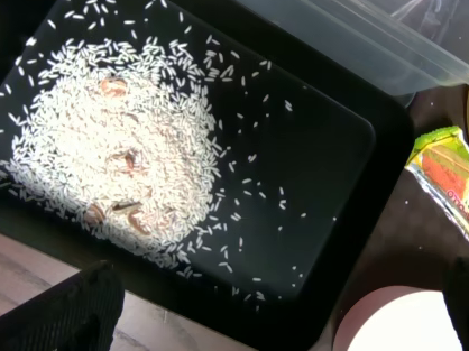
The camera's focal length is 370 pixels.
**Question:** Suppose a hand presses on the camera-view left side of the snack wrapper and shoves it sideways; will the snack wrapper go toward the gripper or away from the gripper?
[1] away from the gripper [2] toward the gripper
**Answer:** 1

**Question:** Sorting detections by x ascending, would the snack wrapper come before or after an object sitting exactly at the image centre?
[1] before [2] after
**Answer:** 2

